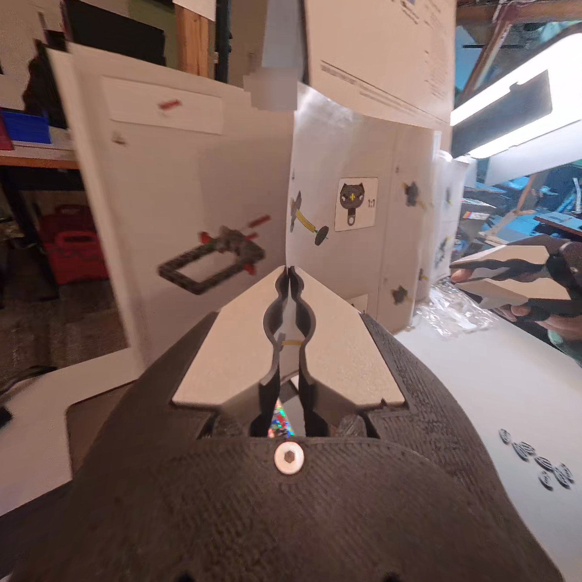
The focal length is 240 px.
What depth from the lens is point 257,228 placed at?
0.172 metres

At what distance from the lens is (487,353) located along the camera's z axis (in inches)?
22.23

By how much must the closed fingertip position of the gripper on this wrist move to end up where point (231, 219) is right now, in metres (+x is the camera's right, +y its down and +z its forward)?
(-0.039, -0.032, 0.007)

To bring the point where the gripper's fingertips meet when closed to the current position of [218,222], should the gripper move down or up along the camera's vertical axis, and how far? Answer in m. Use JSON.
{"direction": "up", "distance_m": 0.029}

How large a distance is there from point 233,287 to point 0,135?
54.21 inches

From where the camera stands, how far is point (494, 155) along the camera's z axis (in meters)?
0.604

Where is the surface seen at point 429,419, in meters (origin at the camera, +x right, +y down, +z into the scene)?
(0.035, 0.032, 0.061)

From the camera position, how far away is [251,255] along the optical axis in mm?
177

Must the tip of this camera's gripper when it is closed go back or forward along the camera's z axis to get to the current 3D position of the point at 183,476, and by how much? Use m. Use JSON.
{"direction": "back", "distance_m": 0.105}

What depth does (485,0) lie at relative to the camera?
3.737 meters

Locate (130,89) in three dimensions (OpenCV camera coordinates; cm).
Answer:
(-7.4, -9.3, 11.2)

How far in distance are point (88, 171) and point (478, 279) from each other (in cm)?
33.4

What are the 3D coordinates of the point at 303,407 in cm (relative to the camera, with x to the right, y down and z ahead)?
(1.8, 16.9, 35.5)

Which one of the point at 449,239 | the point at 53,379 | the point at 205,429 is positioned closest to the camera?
the point at 205,429

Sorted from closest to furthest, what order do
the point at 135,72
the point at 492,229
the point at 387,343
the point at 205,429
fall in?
the point at 205,429, the point at 387,343, the point at 135,72, the point at 492,229

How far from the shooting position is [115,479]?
1.97 inches

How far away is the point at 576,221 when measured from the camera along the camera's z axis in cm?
247.8

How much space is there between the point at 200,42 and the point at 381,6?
2.369 metres

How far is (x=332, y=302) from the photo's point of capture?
103 millimetres

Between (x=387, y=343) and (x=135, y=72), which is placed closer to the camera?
(x=387, y=343)

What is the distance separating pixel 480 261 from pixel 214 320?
303 mm

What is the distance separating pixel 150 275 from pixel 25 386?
324 millimetres

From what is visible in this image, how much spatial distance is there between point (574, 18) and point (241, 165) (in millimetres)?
6072

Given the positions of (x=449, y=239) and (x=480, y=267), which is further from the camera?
(x=449, y=239)

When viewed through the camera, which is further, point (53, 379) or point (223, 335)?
point (53, 379)

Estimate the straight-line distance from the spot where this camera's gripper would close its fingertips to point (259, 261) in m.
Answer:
0.039

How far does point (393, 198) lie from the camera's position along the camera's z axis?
226 millimetres
